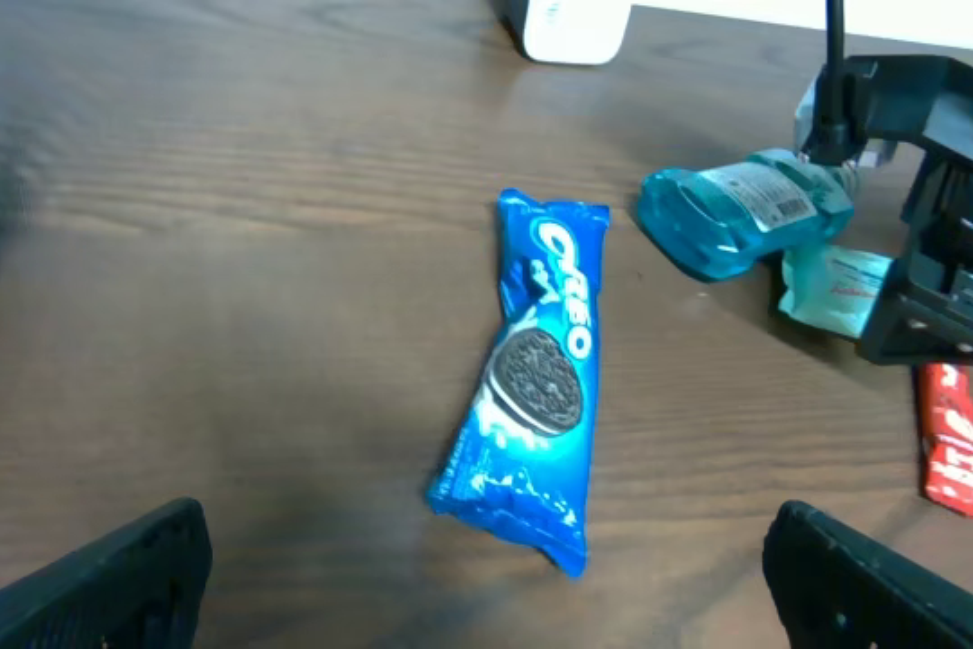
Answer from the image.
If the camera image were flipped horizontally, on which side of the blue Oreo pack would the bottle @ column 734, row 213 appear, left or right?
Left.
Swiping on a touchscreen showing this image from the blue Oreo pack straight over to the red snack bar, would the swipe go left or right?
Right.
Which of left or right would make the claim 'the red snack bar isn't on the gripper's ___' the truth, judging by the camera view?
Left.
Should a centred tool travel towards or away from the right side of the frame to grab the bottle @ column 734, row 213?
Towards.
